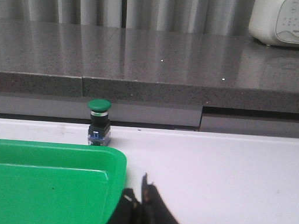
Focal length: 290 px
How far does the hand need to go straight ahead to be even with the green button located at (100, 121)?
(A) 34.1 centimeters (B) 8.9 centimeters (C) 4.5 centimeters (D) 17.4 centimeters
(A) 34.1 centimeters
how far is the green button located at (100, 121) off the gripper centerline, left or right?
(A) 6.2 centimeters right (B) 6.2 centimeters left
(B) 6.2 centimeters left
